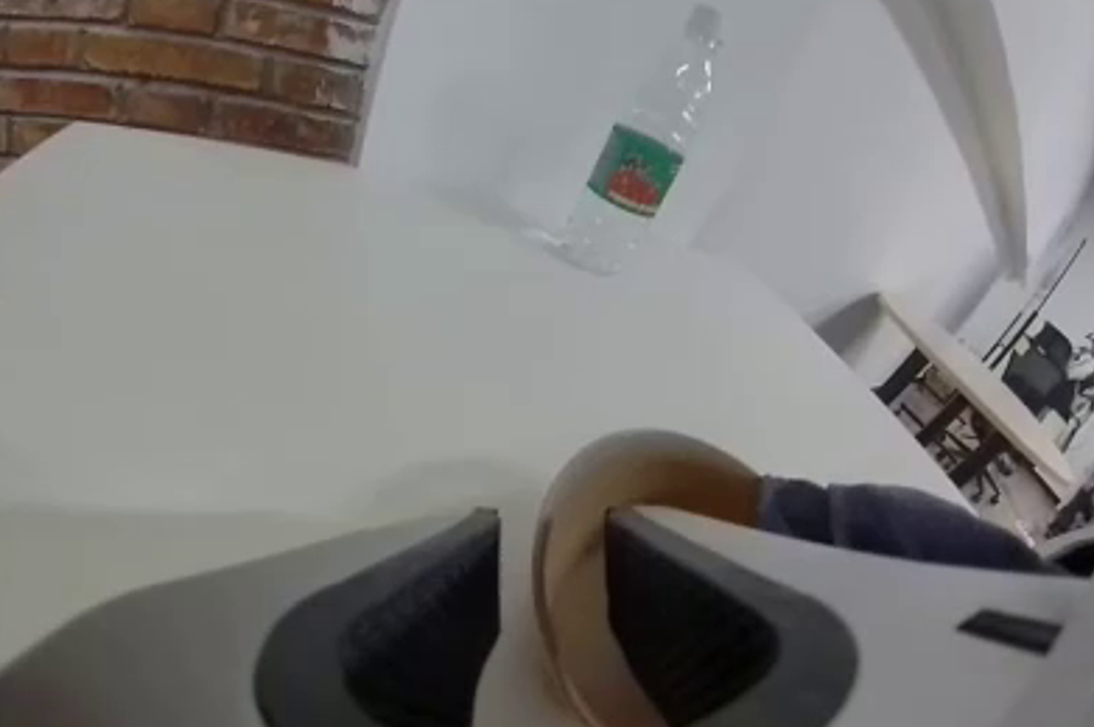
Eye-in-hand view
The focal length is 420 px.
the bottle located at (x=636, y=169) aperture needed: 2.1 inches
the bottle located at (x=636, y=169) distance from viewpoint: 11.8 inches
